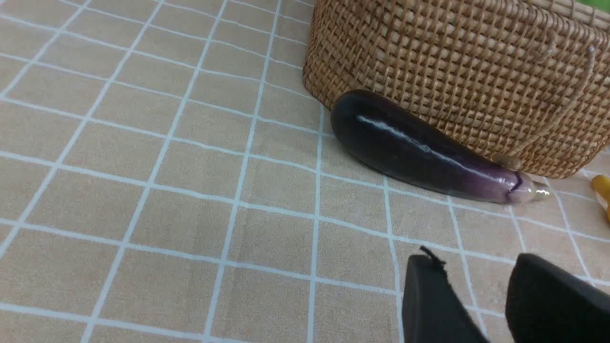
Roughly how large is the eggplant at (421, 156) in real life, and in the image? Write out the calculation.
Physical size: about 14.9 cm
Endpoints: (333, 108), (509, 203)
Size in the image = sqrt((509 - 333)^2 + (203 - 108)^2) = 200 px
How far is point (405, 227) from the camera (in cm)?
28.1
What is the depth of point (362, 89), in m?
0.30
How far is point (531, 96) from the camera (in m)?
0.28
